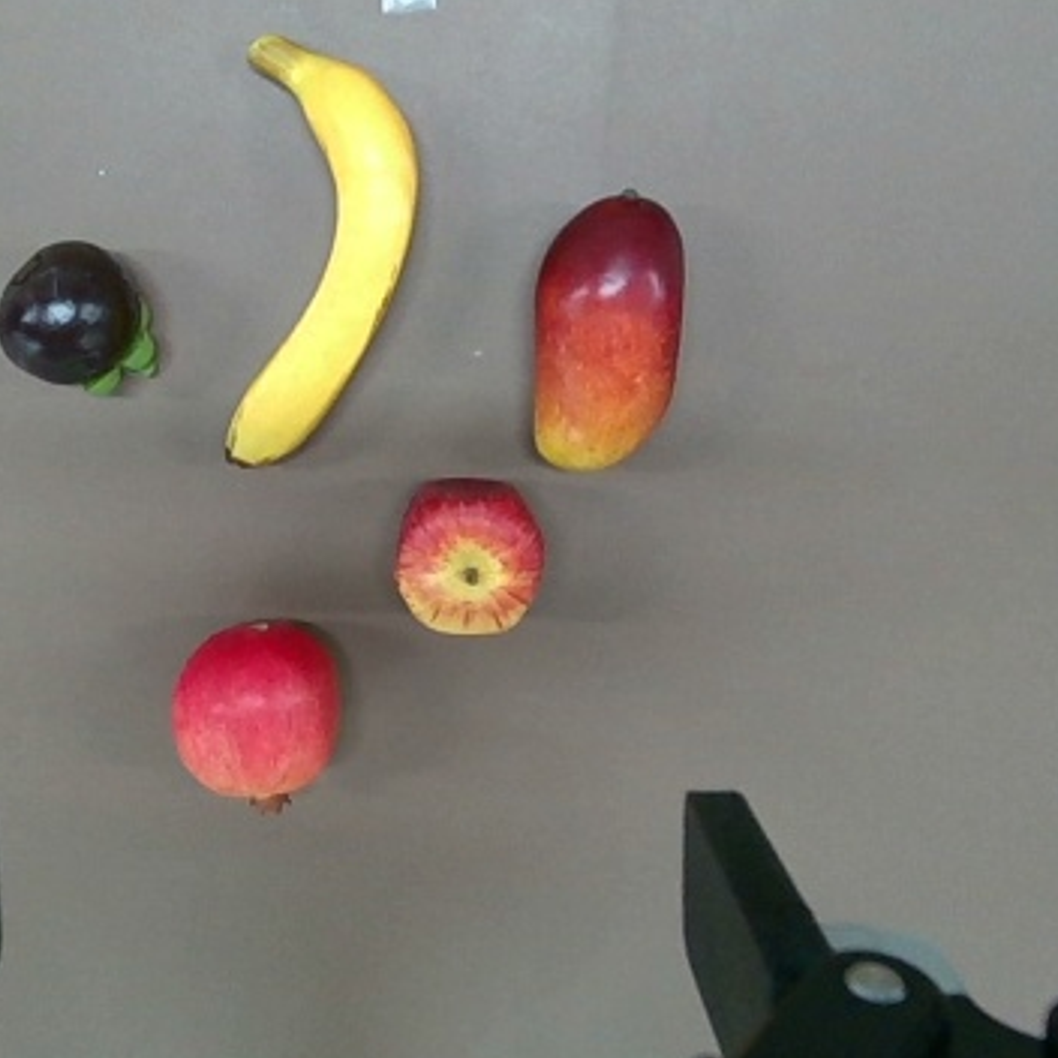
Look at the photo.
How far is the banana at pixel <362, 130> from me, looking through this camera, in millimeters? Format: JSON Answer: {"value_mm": 490}
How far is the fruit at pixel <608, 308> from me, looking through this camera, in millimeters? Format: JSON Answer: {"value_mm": 477}
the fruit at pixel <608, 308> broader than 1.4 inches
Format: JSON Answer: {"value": true}
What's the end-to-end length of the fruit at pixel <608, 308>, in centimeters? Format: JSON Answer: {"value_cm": 11.4}
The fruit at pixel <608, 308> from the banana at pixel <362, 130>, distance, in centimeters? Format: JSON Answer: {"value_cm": 12.7}
